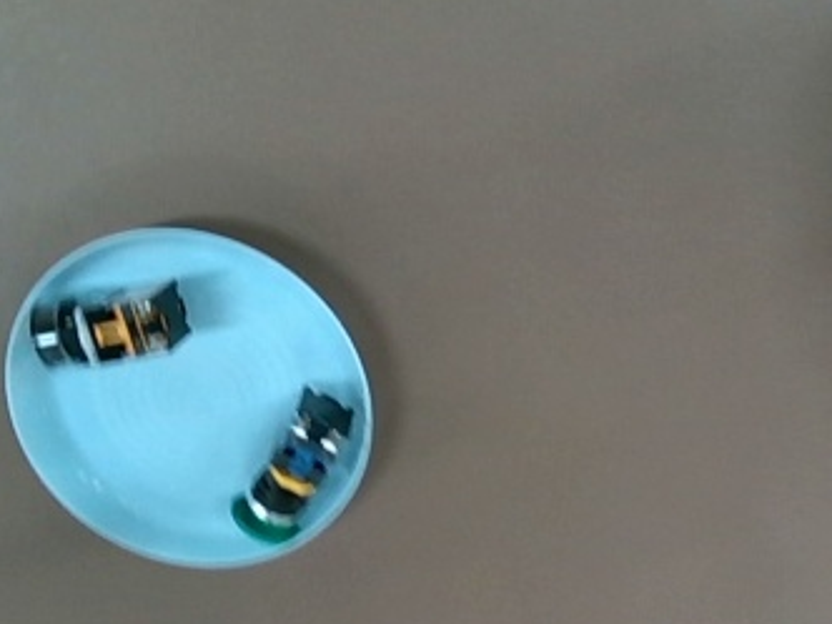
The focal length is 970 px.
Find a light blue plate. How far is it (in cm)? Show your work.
Pixel: (146, 444)
Edge pixels: (8, 398), (369, 398)
Size in the image = 369 − 8 = 361 px
Actual size ≈ 18.7 cm
Distance = focal length × actual size / size in the image = 970 × 18.7 / 361 = 50.2 cm
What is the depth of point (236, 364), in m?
0.500
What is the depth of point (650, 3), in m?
0.428
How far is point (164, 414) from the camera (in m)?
0.513
